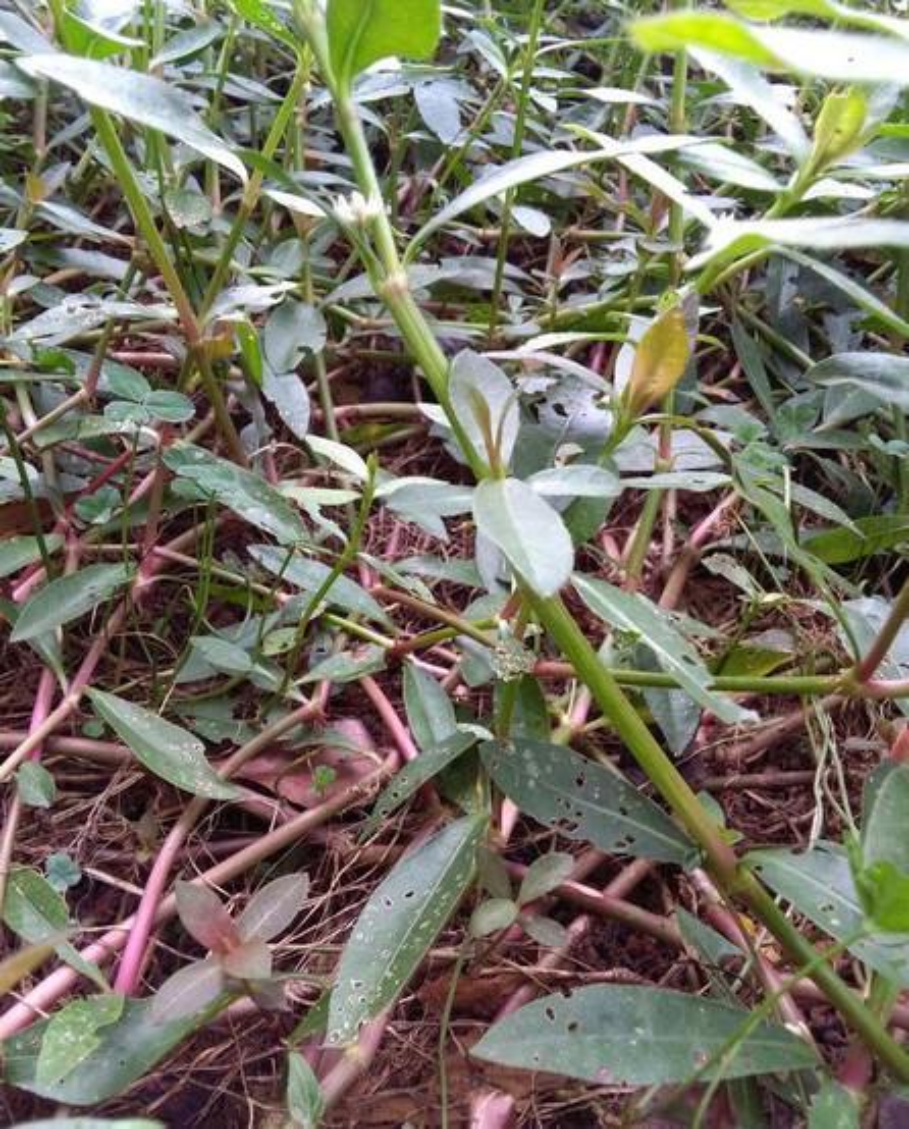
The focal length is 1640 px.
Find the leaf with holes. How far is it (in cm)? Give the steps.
Location: (638, 1038)
Edges: (488, 1034), (810, 1050)
Apparent span = sqrt((810 - 488)^2 + (1050 - 1034)^2) = 322 px
Physical span ≈ 7.0 cm
Depth = focal length * physical span / apparent span = 1640 * 7.0 / 322 = 35.7 cm
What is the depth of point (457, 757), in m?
0.430
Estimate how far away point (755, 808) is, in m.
0.467
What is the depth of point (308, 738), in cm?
45.4
